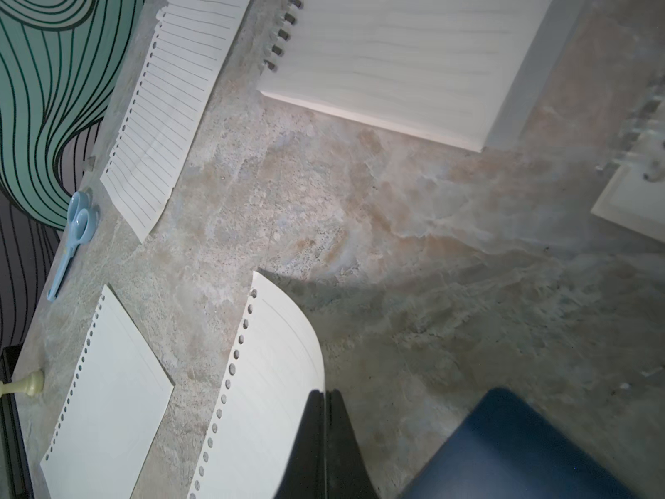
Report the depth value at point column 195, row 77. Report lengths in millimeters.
Depth: 236 millimeters.
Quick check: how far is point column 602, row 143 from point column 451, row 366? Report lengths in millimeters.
Approximately 92 millimeters.
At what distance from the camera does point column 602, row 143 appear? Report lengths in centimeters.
I'd estimate 10.2 centimeters.
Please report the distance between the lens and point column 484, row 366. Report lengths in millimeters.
It's roughly 111 millimeters from the lens.
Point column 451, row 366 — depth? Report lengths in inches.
It's roughly 4.6 inches from the lens.
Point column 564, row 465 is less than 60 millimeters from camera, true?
no
